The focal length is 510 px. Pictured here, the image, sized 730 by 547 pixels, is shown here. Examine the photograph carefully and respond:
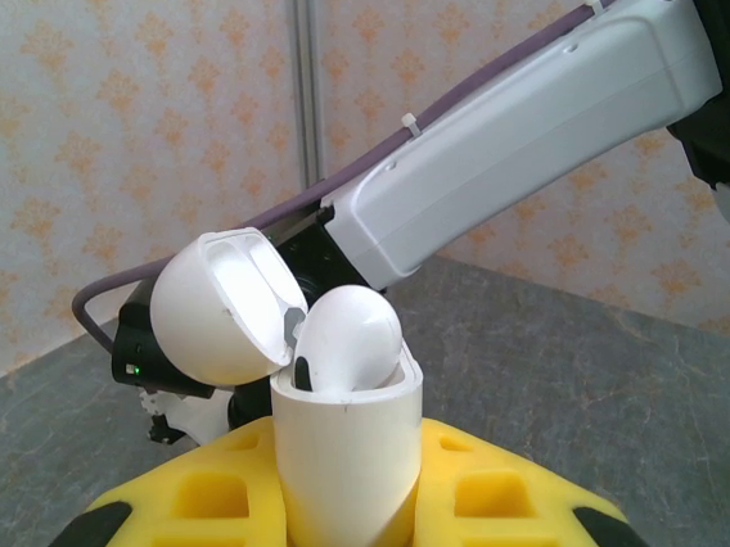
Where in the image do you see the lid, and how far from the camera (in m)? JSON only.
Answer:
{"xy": [215, 306], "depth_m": 0.058}

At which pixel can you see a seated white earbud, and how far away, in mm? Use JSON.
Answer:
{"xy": [350, 331], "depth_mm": 68}

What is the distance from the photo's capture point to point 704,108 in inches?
9.28

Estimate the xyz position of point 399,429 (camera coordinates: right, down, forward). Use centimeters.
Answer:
(0.4, 1.9, 6.4)

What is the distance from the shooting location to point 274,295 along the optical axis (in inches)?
3.00

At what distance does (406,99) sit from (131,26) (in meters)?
0.411

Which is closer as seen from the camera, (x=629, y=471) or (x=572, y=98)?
(x=572, y=98)

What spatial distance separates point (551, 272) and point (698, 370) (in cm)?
25.1

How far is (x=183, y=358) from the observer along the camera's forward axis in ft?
0.209

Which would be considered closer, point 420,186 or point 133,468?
point 420,186

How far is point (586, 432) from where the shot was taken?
0.506 meters

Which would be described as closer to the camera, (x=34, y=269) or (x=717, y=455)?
(x=717, y=455)

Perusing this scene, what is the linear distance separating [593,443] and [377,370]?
50.0 cm

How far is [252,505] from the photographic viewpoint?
62mm

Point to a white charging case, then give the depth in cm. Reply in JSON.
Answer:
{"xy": [347, 447], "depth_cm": 6.1}

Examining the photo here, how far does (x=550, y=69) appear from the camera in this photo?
216mm

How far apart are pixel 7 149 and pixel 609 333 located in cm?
75.0

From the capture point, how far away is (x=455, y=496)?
0.068 meters

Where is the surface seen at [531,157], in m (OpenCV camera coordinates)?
(0.076, -0.053, 0.233)

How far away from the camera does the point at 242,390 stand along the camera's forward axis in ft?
1.026
